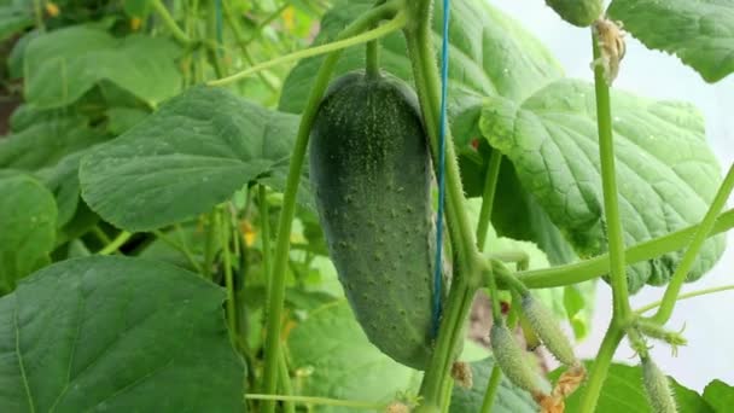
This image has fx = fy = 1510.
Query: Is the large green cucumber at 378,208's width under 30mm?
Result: No.
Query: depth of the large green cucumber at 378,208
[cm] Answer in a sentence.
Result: Measured from the camera, the large green cucumber at 378,208 is 61.3cm away.
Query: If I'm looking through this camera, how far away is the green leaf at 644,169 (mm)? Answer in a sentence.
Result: In this image, the depth of the green leaf at 644,169 is roughly 756mm.
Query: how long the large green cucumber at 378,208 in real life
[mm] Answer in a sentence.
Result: Taking its longest dimension, the large green cucumber at 378,208 measures about 120mm.
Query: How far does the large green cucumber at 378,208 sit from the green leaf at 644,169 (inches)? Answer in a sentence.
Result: The vector from the green leaf at 644,169 to the large green cucumber at 378,208 has a length of 7.7in.
